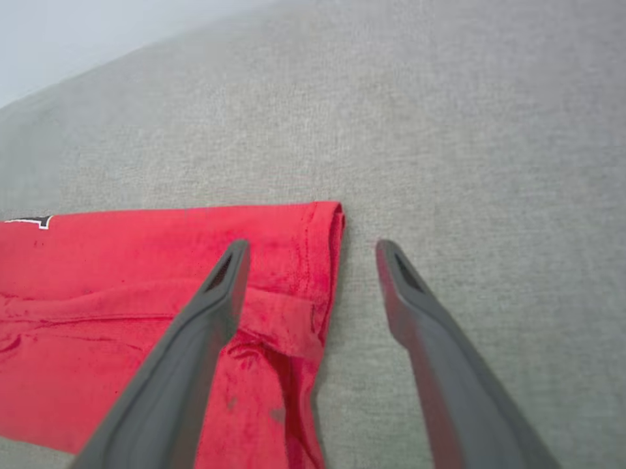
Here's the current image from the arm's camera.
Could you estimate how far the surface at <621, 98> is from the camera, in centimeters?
about 16.3 centimeters
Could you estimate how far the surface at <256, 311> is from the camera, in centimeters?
about 15.6 centimeters
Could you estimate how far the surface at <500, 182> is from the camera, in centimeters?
about 16.2 centimeters
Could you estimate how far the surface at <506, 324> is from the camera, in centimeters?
about 13.8 centimeters
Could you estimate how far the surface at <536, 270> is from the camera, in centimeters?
about 14.2 centimeters
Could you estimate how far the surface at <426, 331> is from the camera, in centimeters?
about 7.3 centimeters
